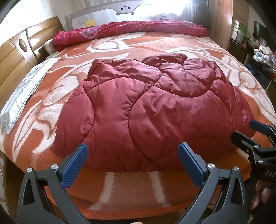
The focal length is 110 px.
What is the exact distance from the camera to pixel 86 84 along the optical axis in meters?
0.233

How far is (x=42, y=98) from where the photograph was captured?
381mm

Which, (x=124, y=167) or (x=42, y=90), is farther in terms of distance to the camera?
(x=42, y=90)

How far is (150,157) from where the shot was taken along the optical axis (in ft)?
0.453

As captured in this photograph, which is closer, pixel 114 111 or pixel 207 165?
pixel 207 165

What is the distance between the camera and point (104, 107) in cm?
17.3

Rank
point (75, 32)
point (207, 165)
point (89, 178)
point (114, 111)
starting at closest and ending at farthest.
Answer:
1. point (207, 165)
2. point (114, 111)
3. point (89, 178)
4. point (75, 32)

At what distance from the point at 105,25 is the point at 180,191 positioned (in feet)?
4.317

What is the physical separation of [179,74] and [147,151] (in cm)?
16.6

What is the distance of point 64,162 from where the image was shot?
70 mm

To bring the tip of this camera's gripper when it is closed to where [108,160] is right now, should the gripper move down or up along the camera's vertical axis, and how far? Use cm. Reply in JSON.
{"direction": "down", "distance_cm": 3.4}

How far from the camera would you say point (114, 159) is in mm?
140

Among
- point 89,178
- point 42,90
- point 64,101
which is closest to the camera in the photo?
point 89,178

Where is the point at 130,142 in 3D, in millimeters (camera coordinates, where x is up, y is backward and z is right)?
(-40, -140, -3)

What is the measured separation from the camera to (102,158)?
141 millimetres

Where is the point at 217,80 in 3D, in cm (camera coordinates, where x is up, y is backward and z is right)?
(8.0, -19.6, 21.4)

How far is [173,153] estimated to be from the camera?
13.5 centimetres

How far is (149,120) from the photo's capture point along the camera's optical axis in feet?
0.492

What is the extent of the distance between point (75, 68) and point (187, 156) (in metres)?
0.624

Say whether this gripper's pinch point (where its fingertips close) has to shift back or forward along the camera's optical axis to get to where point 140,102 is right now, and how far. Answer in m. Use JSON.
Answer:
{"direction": "forward", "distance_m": 0.039}

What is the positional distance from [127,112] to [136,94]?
0.040 meters

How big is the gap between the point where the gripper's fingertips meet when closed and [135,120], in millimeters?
32

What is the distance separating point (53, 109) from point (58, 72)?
0.350m

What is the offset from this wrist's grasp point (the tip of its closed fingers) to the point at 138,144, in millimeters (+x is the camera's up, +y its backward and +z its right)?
(-9, -8, 8)

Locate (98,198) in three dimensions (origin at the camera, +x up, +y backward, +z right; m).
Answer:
(-0.188, -0.168, -0.074)

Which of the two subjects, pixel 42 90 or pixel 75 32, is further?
pixel 75 32

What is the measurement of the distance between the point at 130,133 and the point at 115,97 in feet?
0.230
